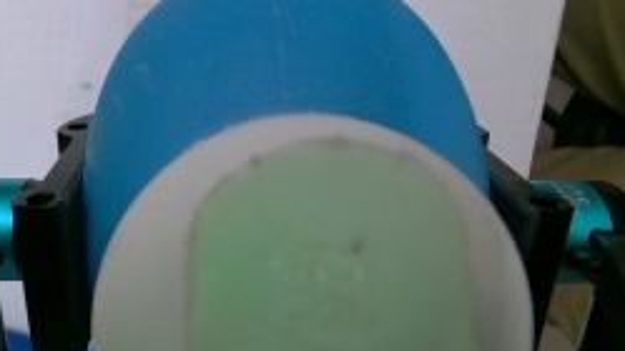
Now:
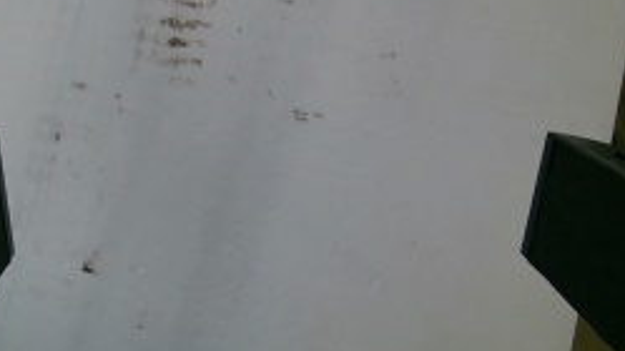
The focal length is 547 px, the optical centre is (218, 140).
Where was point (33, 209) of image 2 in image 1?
hidden
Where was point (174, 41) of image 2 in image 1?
hidden
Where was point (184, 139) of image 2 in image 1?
hidden
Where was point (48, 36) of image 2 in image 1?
[57, 44]
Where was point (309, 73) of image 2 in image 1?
hidden
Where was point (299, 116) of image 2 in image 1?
hidden
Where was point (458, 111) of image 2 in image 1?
hidden
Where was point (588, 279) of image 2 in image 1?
on the gripper
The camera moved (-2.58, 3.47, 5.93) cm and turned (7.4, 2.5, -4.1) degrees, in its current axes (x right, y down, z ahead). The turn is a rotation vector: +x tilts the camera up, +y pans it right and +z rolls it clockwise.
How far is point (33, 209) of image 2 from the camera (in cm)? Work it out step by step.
Same point in image 1: hidden, so can't triangulate
Depth by eye ≈ 30.8 cm
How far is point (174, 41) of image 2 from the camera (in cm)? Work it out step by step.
Same point in image 1: hidden, so can't triangulate
Depth by eye ≈ 31.0 cm
